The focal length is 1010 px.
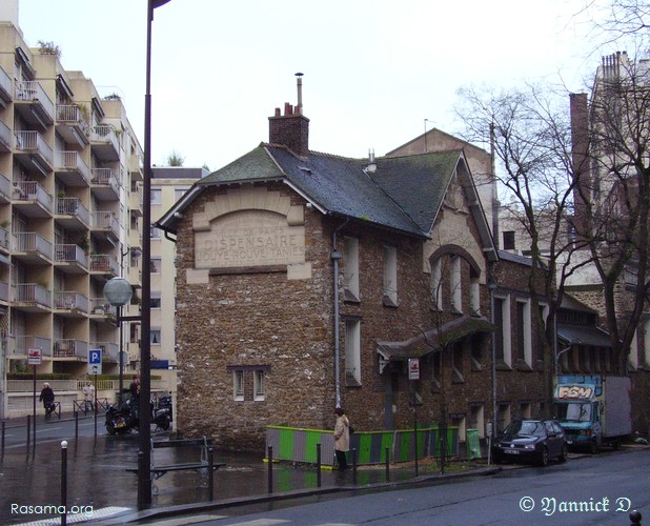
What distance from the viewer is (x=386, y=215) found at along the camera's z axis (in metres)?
33.1

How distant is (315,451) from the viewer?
980 inches

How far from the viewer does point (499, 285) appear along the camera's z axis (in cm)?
4112

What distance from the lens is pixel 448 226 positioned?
3681cm

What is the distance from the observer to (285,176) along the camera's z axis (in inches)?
1146

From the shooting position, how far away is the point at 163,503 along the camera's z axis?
1738 cm

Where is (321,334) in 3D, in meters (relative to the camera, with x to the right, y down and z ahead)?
(-0.11, 2.04, 28.89)

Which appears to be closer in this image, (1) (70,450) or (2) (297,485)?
(2) (297,485)

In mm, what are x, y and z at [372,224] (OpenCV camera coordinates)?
(1466, -1176, 30797)

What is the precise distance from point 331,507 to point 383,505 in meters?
0.90

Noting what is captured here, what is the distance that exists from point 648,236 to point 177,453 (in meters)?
22.6

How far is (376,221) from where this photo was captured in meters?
30.9

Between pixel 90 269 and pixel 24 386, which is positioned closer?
pixel 24 386

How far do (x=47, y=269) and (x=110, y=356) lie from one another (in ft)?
36.5

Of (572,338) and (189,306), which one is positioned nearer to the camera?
(189,306)

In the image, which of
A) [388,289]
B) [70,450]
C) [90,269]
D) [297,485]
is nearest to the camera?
[297,485]

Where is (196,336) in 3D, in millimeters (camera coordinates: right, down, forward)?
(-3932, 2231, 30688)

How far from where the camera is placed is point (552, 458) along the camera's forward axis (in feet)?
101

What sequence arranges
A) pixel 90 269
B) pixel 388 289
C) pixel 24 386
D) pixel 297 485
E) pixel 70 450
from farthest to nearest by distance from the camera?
pixel 90 269
pixel 24 386
pixel 388 289
pixel 70 450
pixel 297 485

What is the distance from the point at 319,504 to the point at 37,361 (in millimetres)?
16104

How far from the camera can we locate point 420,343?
33.2m

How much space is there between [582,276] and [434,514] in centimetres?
4811

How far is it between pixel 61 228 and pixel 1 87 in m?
12.3
